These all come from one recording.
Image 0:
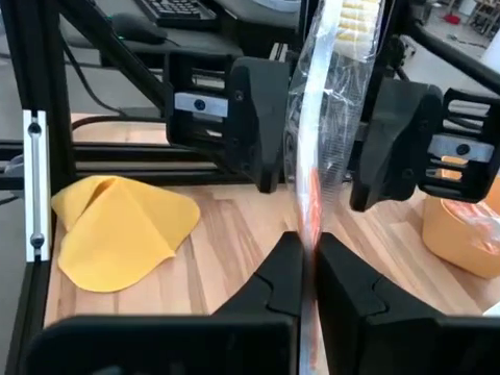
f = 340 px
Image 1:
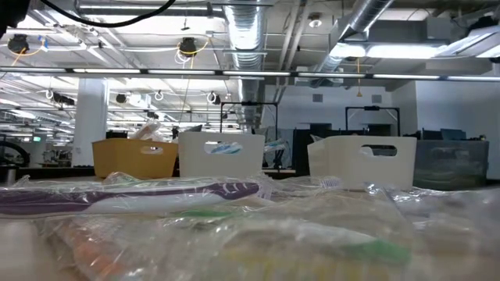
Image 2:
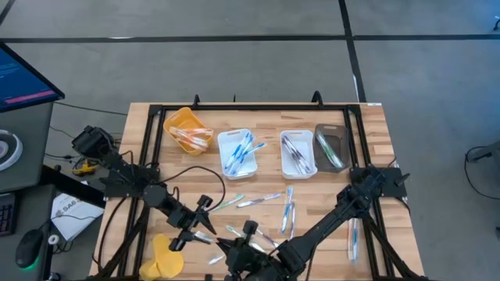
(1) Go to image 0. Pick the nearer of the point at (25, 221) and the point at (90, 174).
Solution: the point at (25, 221)
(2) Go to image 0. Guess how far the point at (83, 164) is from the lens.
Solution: around 46.5cm
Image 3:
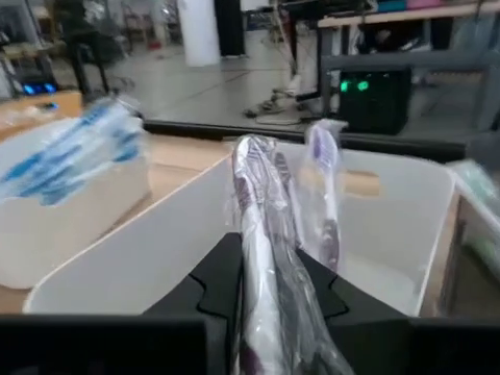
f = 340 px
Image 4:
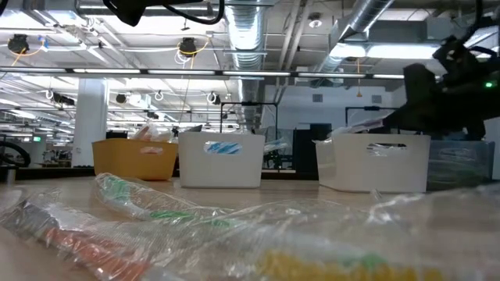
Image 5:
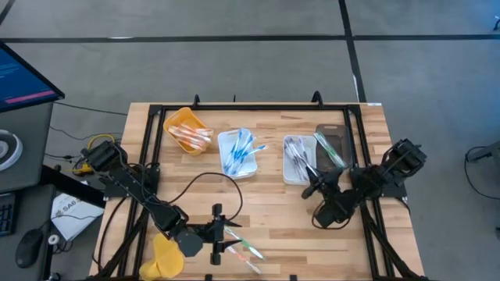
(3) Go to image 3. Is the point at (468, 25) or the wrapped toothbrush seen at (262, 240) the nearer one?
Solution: the wrapped toothbrush seen at (262, 240)
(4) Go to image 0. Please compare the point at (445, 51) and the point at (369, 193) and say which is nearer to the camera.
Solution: the point at (369, 193)
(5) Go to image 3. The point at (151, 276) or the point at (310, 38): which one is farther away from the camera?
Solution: the point at (310, 38)
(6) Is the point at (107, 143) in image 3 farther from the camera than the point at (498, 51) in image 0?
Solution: no
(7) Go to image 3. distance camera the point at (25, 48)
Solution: around 395.4cm
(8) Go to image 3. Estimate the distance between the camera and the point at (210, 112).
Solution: around 402.3cm
